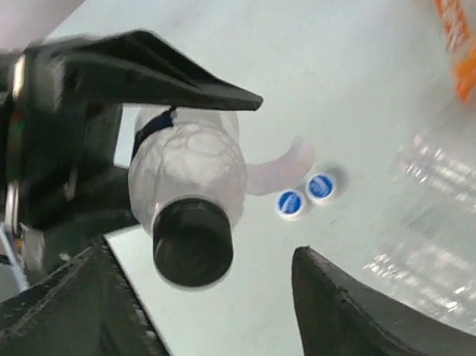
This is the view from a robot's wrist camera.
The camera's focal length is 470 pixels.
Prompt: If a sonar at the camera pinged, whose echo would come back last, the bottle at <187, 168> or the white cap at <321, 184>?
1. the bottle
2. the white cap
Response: 2

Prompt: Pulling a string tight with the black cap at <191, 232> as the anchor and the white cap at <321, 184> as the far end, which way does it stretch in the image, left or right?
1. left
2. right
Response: 2

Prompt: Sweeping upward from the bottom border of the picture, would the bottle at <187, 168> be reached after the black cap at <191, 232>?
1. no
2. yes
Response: 2

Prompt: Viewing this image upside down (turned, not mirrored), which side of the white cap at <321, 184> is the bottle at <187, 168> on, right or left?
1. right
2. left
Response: 1

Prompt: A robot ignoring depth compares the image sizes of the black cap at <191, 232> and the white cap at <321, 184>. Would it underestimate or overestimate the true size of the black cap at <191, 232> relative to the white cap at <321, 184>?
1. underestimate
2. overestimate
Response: 2

